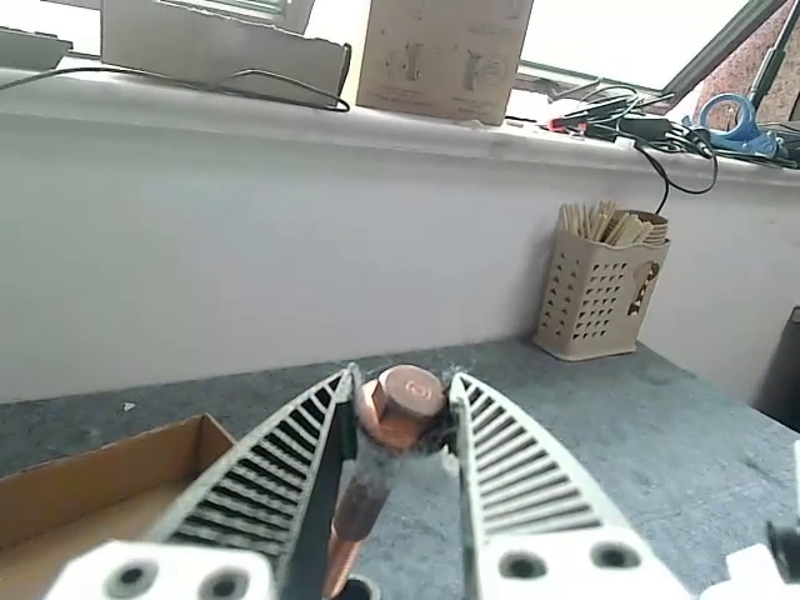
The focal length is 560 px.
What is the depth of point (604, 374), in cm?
70.3
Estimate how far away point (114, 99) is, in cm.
40.3
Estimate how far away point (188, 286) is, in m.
0.512
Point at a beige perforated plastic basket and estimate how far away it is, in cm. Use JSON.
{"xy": [599, 301], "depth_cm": 70.8}
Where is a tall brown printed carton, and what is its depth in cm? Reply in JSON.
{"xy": [444, 56], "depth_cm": 58.2}
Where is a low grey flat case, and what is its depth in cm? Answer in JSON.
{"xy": [214, 43], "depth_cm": 42.8}
